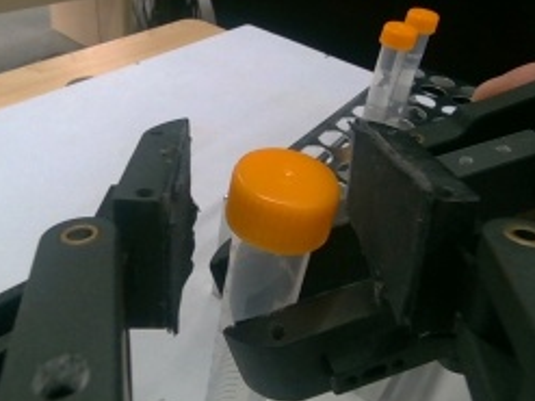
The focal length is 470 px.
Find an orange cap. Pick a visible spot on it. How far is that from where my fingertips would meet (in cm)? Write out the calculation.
Where the fingertips would meet: at (264, 159), depth ≈ 11.2 cm
Orange cap: at (284, 191), depth ≈ 8.7 cm
Ahead = object depth - fingertip depth = 8.7 - 11.2 = -2.5 cm
Right of the fingertips ≈ 0.2 cm
Down from the fingertips ≈ 0.5 cm
Straight-line distance = sqrt(ahead^2 + right^2 + down^2) = sqrt((-2.5)^2 + 0.2^2 + 0.5^2) = 2.6 cm
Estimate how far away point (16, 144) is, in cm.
37.1
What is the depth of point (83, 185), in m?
0.338
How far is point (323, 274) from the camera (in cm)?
13.5
